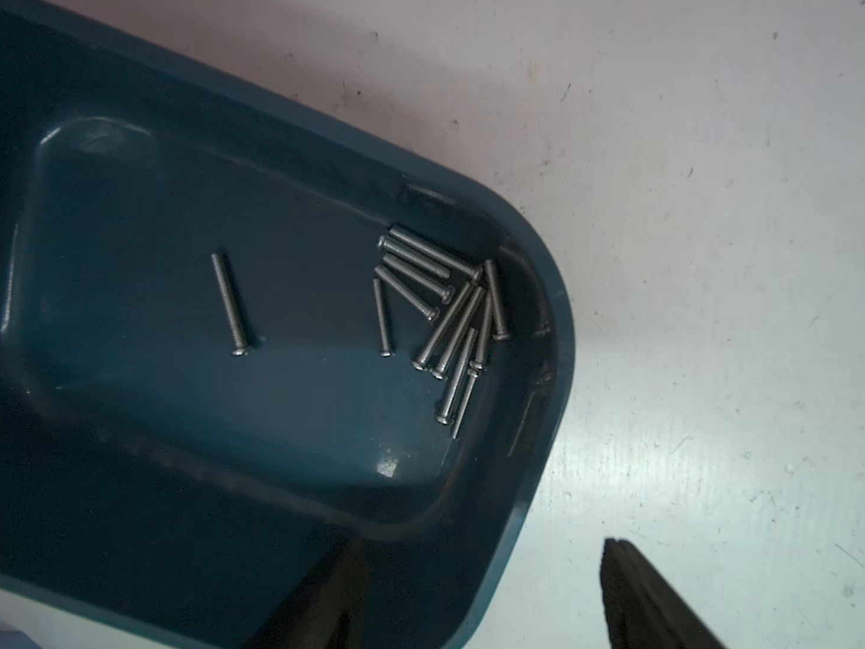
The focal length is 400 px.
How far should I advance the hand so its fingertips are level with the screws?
About 10.1 cm
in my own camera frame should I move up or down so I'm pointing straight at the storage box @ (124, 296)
Up
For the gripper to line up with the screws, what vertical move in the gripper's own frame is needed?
Up 2.0 cm
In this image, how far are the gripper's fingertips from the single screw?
About 15.2 cm
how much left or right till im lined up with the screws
Left 0.9 cm
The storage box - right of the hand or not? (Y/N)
N
